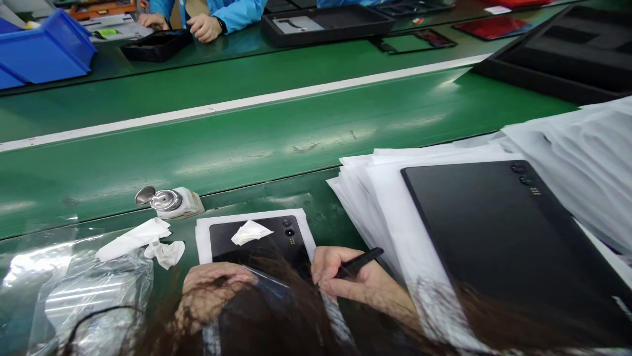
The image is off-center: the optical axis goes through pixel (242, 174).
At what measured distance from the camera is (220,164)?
36.5 cm

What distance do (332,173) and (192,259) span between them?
351 mm

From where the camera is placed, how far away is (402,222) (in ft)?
0.648

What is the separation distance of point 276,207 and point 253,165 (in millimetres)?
128

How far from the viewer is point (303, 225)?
0.921 feet

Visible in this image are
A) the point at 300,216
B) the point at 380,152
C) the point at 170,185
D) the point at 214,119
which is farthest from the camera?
the point at 214,119

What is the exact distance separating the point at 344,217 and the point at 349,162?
5.48 inches

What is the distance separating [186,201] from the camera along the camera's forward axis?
0.237 metres

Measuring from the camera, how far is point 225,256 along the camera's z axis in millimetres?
262

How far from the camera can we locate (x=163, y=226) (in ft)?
0.977

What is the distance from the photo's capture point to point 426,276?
0.582ft

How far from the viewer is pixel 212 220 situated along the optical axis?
28.8 cm

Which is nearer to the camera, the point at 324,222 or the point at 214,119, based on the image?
the point at 324,222

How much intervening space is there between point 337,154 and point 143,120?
52.0 centimetres

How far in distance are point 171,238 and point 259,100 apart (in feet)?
1.648

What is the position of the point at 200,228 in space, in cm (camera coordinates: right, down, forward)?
(-7.7, 13.1, 28.4)

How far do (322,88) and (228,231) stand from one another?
570 millimetres

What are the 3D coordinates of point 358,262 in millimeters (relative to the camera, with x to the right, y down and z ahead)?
(139, 140, 188)

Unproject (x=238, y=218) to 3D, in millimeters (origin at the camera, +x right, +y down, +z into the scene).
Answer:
(-7, 106, 287)

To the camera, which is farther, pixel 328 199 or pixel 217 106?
pixel 217 106

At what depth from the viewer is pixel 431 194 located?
7.65 inches

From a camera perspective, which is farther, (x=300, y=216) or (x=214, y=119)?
(x=214, y=119)

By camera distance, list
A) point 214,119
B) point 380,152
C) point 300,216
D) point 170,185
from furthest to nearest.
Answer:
point 214,119
point 170,185
point 300,216
point 380,152
